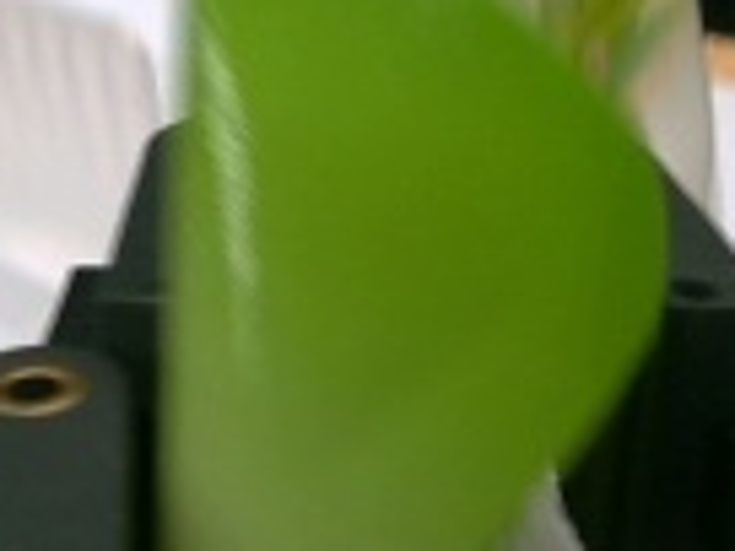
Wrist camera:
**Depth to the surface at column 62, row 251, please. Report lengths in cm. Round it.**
Close to 35 cm.

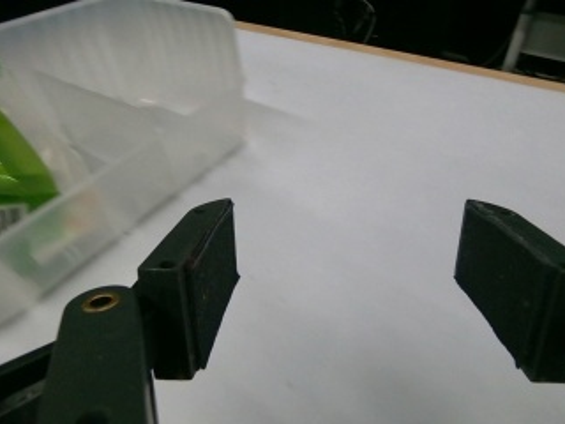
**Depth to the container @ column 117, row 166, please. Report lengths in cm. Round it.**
Close to 22 cm.

